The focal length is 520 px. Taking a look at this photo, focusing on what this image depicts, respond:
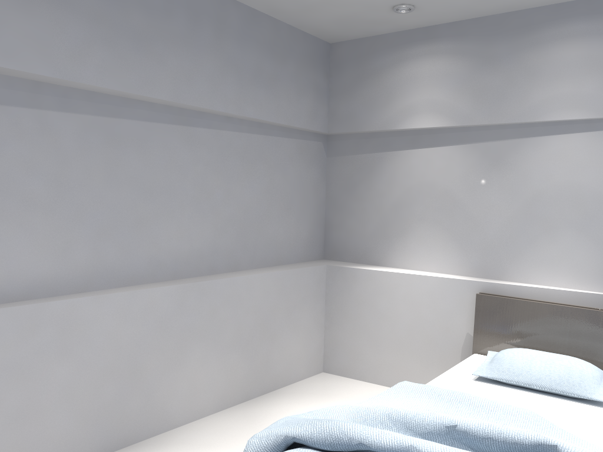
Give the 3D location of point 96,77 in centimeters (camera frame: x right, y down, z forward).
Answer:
(-106, -77, 270)

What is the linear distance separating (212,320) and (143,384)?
59 cm

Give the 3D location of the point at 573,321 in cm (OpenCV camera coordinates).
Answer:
(168, 59, 322)

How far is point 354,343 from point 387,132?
67.8 inches

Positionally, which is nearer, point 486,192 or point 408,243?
point 486,192

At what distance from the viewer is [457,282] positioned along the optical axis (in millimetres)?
3740

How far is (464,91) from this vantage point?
3.75 meters

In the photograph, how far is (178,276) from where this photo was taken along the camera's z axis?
11.1 feet

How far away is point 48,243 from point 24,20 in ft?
3.52

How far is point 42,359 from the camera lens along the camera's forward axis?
8.53 ft

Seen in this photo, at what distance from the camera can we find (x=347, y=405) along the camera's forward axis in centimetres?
245

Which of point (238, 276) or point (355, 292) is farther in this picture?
point (355, 292)

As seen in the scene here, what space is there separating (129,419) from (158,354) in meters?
0.39

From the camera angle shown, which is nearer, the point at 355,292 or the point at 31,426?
the point at 31,426

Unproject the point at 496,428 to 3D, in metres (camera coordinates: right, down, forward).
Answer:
(0.75, 0.78, 2.02)

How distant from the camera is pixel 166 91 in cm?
306

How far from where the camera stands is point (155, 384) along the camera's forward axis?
3112mm

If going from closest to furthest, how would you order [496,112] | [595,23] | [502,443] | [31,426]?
1. [502,443]
2. [31,426]
3. [595,23]
4. [496,112]

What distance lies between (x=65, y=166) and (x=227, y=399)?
1.85m

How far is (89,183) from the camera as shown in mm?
2855

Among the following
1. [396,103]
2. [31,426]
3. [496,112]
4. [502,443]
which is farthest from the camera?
[396,103]

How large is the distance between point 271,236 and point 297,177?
570mm

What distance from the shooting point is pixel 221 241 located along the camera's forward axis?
12.0ft
